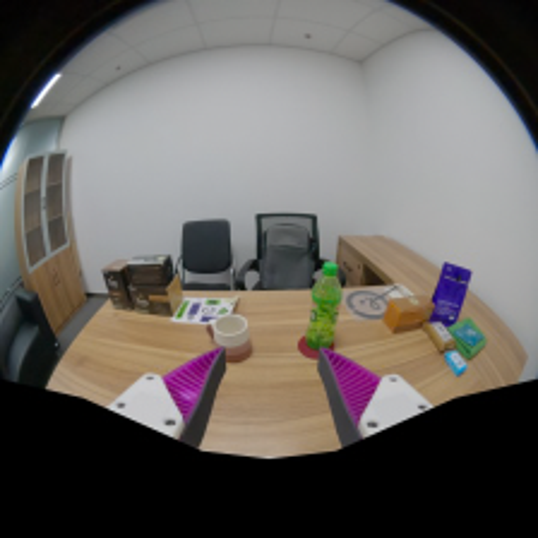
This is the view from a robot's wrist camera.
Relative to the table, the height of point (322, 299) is 14.3 cm.
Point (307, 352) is 0.0 cm above the table.
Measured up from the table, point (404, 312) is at 7.2 cm.
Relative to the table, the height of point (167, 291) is 9.0 cm.
